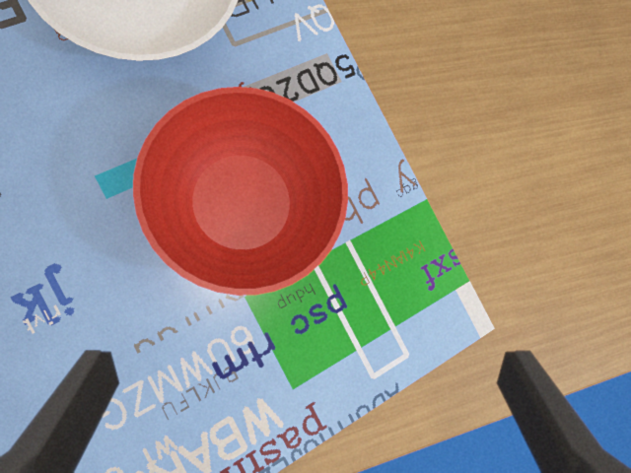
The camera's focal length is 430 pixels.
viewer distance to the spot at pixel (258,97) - 0.216 m
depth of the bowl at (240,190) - 0.240 m
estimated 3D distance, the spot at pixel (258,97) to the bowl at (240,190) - 0.052 m
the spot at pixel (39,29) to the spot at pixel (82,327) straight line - 0.159 m
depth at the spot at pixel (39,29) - 0.231 m
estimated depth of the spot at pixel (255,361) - 0.236 m
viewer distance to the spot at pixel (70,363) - 0.216 m
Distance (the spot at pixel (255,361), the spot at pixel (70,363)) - 0.092 m
